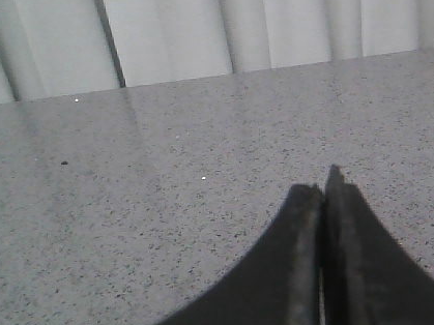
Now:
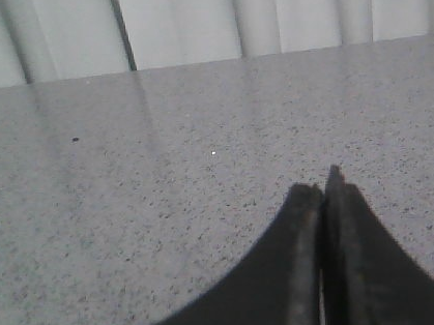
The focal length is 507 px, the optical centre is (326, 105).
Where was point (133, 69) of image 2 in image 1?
[122, 86]
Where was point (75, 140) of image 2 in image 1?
[64, 164]
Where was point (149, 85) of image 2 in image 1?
[139, 103]
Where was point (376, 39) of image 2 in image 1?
[366, 55]
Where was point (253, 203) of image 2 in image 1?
[244, 233]
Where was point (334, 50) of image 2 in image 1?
[324, 66]
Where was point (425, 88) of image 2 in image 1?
[414, 108]
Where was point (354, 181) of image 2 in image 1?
hidden
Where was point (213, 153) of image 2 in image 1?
[204, 178]
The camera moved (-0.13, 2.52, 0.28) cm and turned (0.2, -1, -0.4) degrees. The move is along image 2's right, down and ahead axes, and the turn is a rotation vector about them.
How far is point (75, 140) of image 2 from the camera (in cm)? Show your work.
Same point in image 1: (64, 164)
Lens distortion: small
With the camera's turn undone = (64, 164) rotated by (-0.2, 1, 0.4) degrees = (75, 163)
Disparity in y = 163 - 140 = 23 px
Pixels from centre = 163 - 105 = 58 px
Depth = (focal length * move down - pixels from centre * move ahead) / disparity = (507 * 2.52 - 58 * 0.28) / 23 = (1277.64 - 16.24) / 23 = 1261.4 / 23 = 54.8 cm
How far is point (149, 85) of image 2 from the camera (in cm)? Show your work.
Same point in image 1: (139, 103)
Lens distortion: small
With the camera's turn undone = (139, 103) rotated by (-0.2, 1, 0.4) degrees = (149, 104)
Disparity in y = 104 - 85 = 19 px
Pixels from centre = 104 - 105 = -1 px
Depth = (focal length * move down - pixels from centre * move ahead) / disparity = (507 * 2.52 - (-1) * 0.28) / 19 = (1277.64 - (-0.28)) / 19 = 1277.92 / 19 = 67.3 cm
